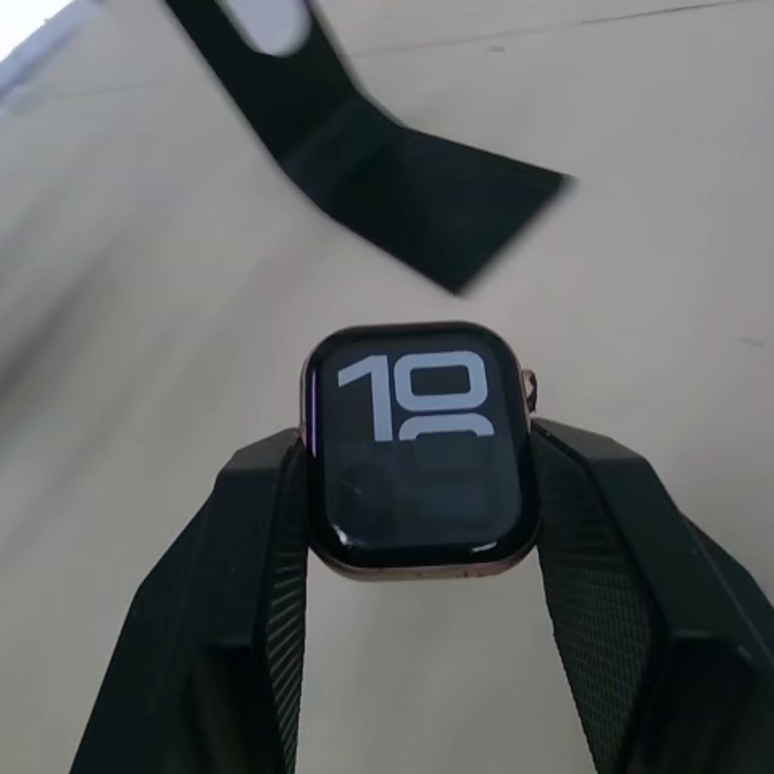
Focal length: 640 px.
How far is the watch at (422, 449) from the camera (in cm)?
9.3
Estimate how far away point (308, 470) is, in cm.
9.3
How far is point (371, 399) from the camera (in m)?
0.096
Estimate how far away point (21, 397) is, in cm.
30.2
